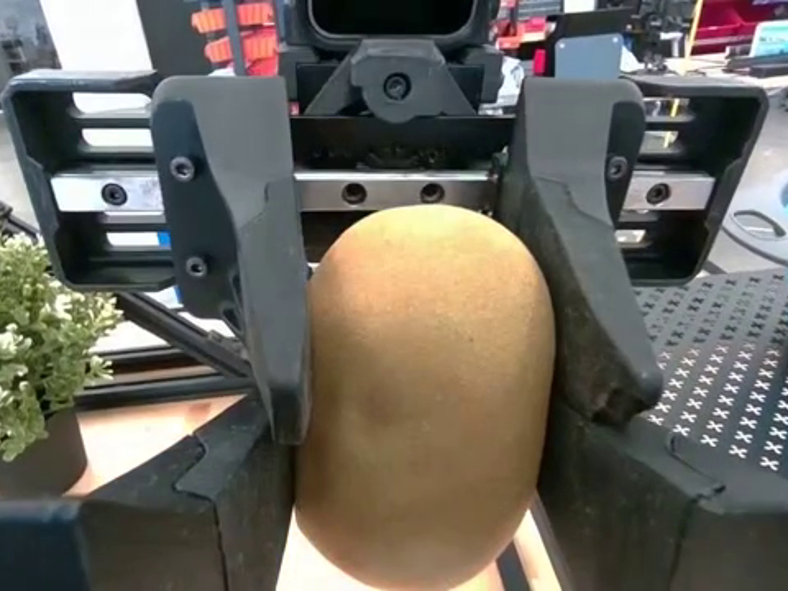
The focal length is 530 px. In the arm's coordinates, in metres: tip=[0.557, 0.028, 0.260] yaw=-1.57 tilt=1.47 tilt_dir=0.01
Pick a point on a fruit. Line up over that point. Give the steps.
Fruit: at (429, 378)
Where the gripper would land: (407, 389)
Offset right in the image: about 0.003 m
Offset up in the image: about -0.022 m (measured in the arm's xy plane; from this camera angle, the point appears above the landing spot)
Image right, in the arm's axes = (cos(yaw), sin(yaw)) = (cos(-1.57), sin(-1.57)) = (0.001, -1.000)
Image up, in the arm's axes = (-sin(yaw), cos(yaw)) = (1.000, 0.001)
Move = offset right * image right + offset up * image up = 0.003 * (0.001, -1.000) + (-0.022) * (1.000, 0.001) = (-0.022, -0.003) m
Target = tip + move = (0.557, 0.028) + (-0.022, -0.003) = (0.535, 0.025) m
Length of the move = sqrt((-0.022)^2 + (-0.003)^2) = 0.022 m
Lined up before the move (within 0.02 m)? 0.022 >= 0.02, so no
